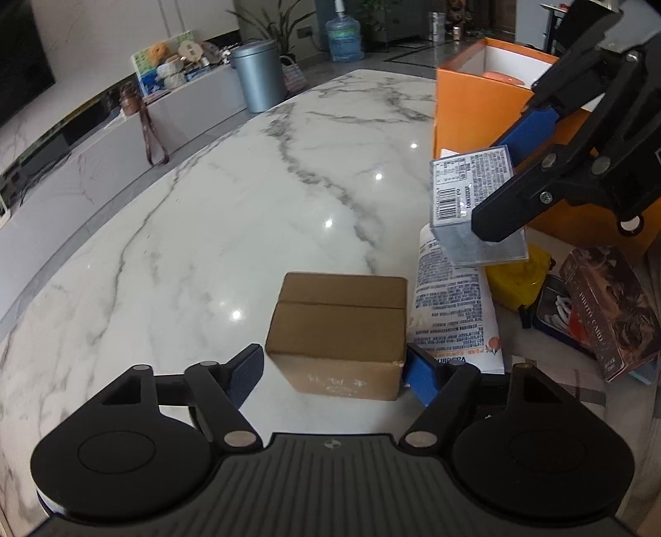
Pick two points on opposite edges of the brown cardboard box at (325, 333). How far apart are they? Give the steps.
True size ≈ 5.6 cm
Endpoints: (268, 330), (405, 339)
Apparent size = √((405 − 268)² + (339 − 330)²) = 137 px
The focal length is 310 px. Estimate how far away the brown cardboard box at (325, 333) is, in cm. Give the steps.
Distance from the camera = focal length × true size ÷ apparent size = 310 × 5.6 ÷ 137 = 12.7 cm
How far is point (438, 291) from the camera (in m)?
0.172
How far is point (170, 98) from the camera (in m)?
1.214
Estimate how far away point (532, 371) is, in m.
0.080
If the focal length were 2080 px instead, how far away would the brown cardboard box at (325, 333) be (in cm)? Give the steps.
Distance from the camera = focal length × true size ÷ apparent size = 2080 × 5.6 ÷ 137 = 85.0 cm
